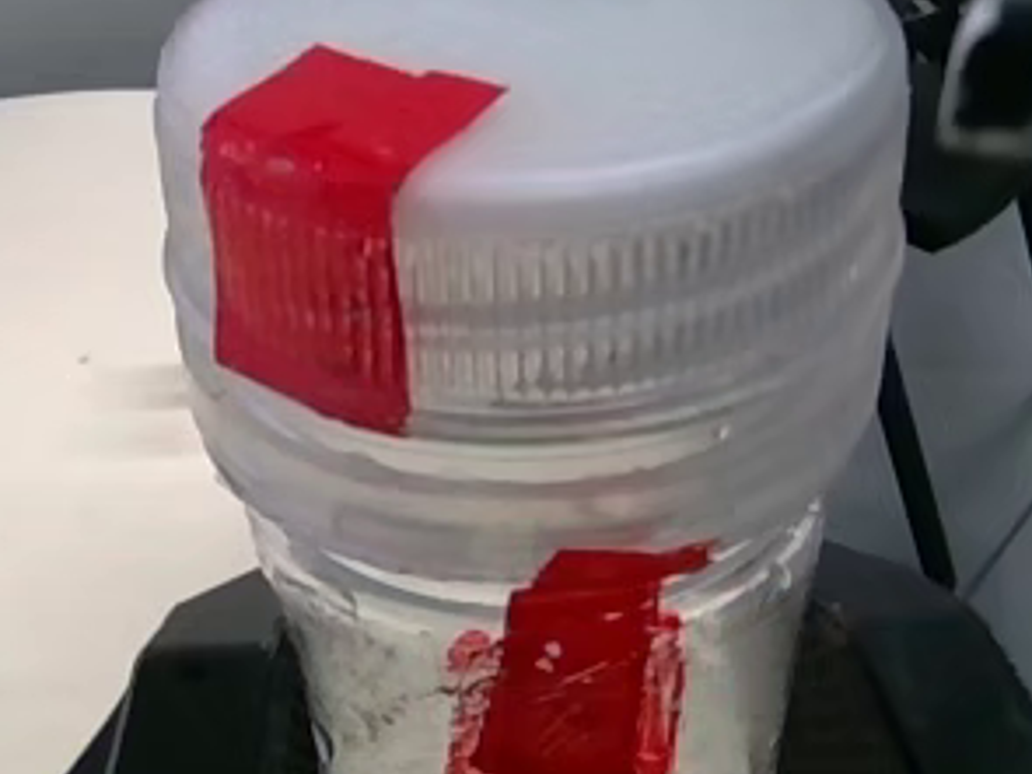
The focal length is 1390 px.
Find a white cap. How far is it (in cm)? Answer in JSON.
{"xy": [652, 253], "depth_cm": 5.6}
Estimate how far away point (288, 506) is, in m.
0.068
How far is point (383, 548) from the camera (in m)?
0.066
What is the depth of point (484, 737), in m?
0.071
